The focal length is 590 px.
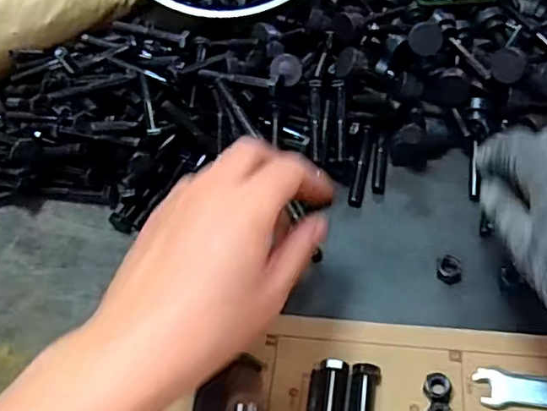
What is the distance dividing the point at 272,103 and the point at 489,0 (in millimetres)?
224

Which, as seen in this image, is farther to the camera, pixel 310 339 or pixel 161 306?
pixel 310 339

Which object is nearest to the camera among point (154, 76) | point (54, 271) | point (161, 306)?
point (161, 306)

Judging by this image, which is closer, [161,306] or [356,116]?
[161,306]

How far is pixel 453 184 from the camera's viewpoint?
0.444 metres

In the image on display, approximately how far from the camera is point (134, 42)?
1.587 feet

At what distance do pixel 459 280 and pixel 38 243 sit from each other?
12.20 inches

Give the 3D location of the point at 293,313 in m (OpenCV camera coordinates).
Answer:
(0.014, 0.071, 0.407)

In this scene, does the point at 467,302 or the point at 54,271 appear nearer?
the point at 467,302

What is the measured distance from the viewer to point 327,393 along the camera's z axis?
36.5cm

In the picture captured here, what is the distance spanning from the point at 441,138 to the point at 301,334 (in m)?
0.180

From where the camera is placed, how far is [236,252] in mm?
276

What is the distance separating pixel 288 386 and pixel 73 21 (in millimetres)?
369

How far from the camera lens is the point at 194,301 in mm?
264

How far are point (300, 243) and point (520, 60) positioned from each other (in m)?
0.231

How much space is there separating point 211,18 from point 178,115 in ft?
0.452

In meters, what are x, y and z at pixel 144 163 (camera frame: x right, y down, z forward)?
(-0.096, -0.032, 0.446)

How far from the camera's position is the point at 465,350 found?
0.376 m

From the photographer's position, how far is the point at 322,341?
0.394 metres

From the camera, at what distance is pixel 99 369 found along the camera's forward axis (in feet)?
0.802

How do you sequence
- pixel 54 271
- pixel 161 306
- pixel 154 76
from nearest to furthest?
pixel 161 306, pixel 54 271, pixel 154 76

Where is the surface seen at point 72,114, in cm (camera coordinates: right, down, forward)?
(-15.0, -6.9, 44.7)

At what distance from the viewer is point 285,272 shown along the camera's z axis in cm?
29.7
